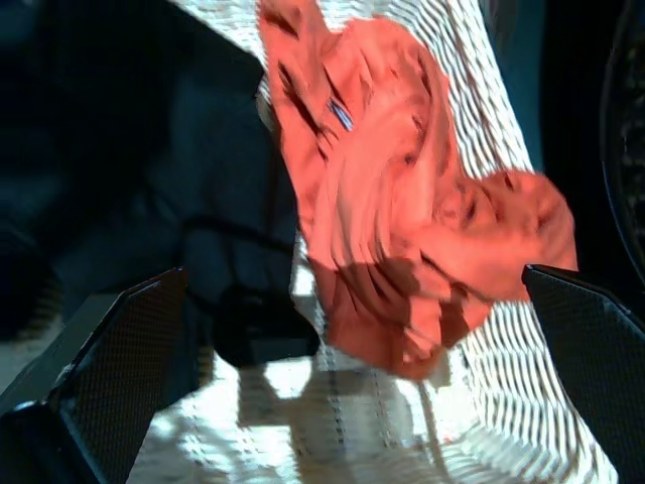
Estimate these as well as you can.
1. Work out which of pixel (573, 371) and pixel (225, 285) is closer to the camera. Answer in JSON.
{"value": "pixel (573, 371)"}
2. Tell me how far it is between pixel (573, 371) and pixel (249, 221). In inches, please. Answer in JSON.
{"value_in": 5.3}
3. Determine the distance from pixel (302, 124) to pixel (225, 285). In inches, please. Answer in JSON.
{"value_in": 4.1}
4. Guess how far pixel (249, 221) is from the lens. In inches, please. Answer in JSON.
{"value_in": 7.1}
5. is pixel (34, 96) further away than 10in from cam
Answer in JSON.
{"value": false}
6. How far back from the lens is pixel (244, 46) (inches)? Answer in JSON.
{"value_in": 10.2}
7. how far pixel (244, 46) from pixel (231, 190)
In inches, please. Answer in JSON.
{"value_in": 5.4}
